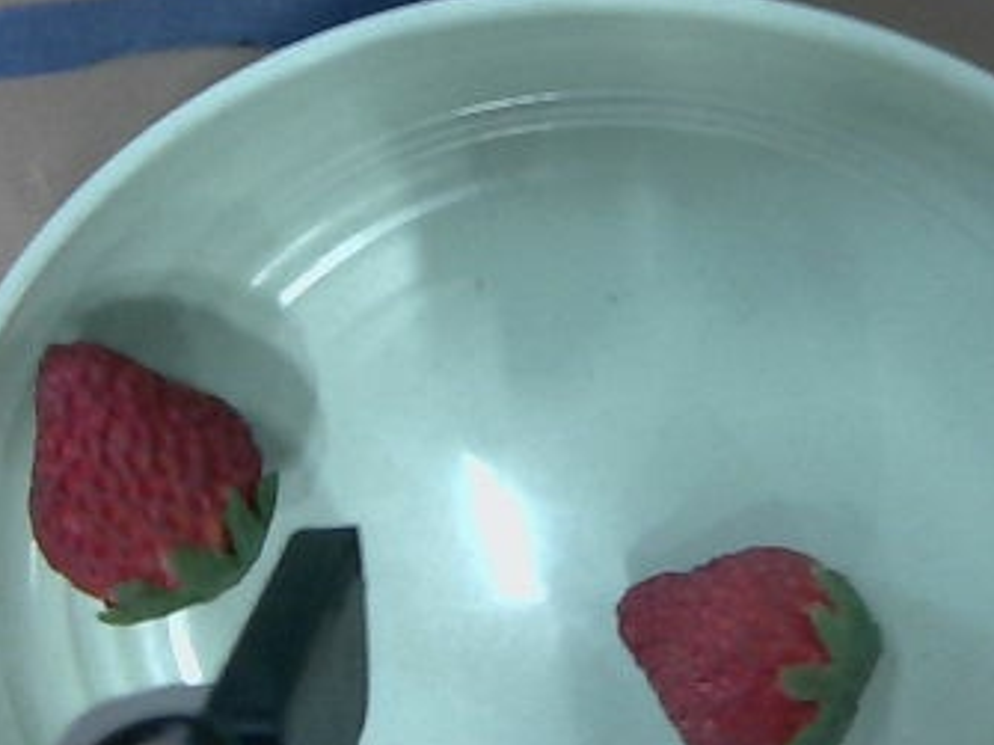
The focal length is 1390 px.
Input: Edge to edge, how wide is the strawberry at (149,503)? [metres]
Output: 0.032 m.
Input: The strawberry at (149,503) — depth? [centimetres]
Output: 18.6 cm.
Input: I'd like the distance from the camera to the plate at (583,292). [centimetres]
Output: 19.3 cm.
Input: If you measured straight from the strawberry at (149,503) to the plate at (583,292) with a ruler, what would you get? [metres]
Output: 0.065 m.
